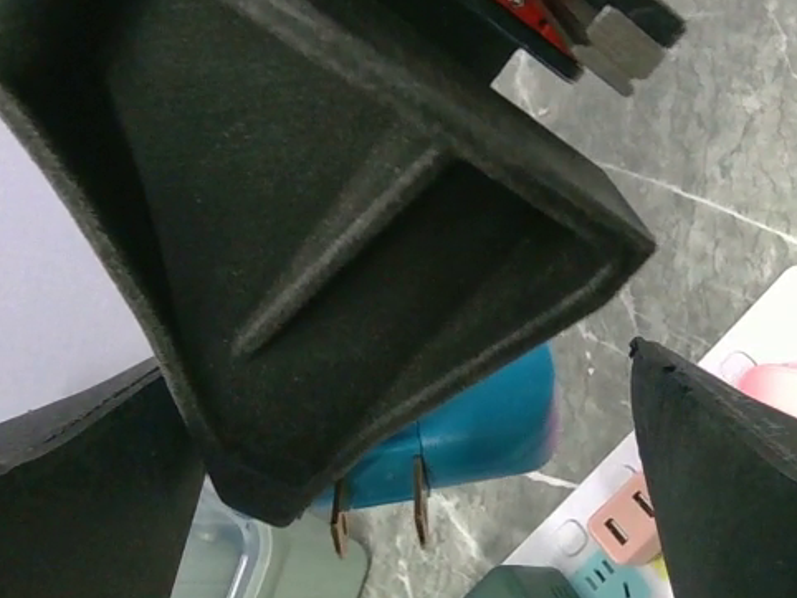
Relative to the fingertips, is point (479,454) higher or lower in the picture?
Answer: lower
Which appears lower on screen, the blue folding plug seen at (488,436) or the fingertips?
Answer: the blue folding plug seen at (488,436)
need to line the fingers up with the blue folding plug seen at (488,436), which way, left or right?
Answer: right
